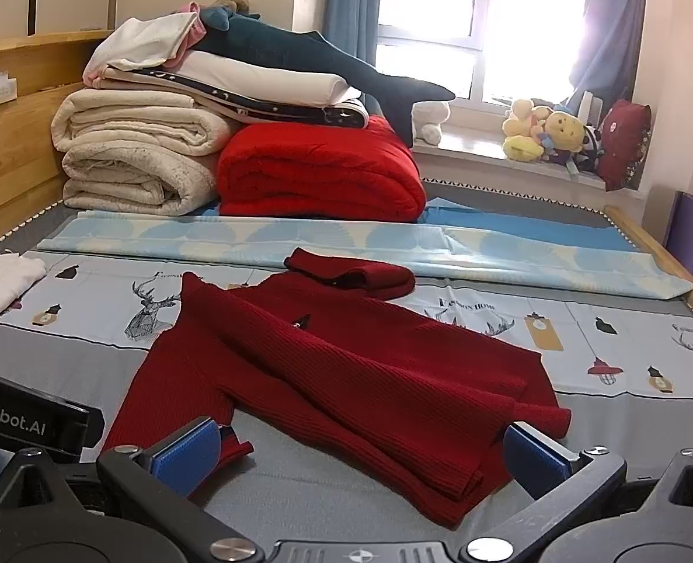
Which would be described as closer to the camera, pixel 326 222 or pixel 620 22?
pixel 326 222

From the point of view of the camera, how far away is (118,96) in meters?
1.116

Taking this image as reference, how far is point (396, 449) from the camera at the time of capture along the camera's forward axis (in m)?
0.510

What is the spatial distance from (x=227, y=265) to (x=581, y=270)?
0.888 meters

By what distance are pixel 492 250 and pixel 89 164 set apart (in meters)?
1.223

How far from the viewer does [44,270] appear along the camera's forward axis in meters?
0.875

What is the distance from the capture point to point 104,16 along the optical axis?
1388mm

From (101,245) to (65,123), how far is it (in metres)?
0.548

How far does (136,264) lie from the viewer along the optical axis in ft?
3.125

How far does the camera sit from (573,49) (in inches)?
71.92

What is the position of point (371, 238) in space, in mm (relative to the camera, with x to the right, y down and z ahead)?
(63, -109, 1112)

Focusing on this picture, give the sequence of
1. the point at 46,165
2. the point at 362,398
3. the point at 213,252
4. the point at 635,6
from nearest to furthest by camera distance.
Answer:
1. the point at 362,398
2. the point at 213,252
3. the point at 46,165
4. the point at 635,6

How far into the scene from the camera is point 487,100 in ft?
7.396

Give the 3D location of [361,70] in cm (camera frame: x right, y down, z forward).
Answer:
(3.9, -63.4, 120.6)

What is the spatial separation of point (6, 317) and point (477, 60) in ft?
7.933

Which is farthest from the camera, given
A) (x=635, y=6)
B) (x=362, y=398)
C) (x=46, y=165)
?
(x=635, y=6)

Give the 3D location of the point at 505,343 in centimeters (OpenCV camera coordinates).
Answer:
(28.1, 10.6, 73.4)

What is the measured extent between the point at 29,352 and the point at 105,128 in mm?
811

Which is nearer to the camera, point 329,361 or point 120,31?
point 329,361

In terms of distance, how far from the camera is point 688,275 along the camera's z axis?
3.305 ft

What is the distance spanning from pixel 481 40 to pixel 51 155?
7.040ft

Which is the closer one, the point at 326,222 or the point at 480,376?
the point at 480,376

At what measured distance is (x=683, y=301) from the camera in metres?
0.948
